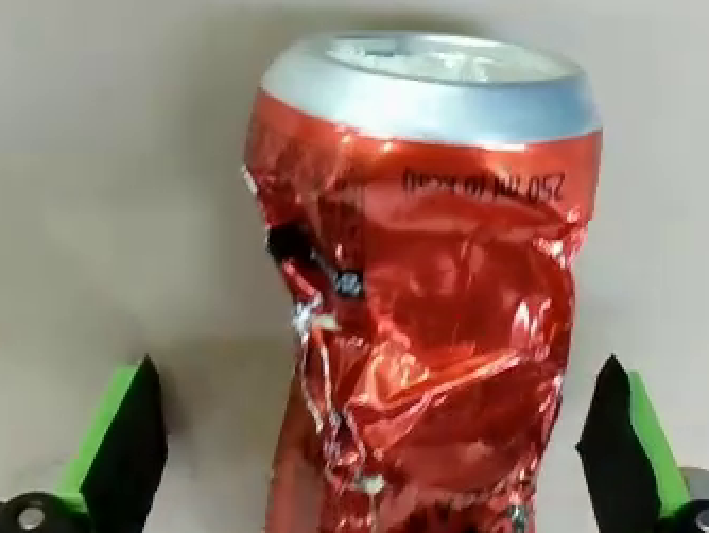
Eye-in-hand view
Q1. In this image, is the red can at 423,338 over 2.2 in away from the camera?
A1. Yes.

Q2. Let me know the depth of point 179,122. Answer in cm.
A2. 13.2 cm.

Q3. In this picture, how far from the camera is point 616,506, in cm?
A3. 12.7 cm.

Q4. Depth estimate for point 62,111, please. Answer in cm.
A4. 12.7 cm.

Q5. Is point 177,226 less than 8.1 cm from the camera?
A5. No.

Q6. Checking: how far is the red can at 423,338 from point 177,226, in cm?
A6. 5.6 cm.

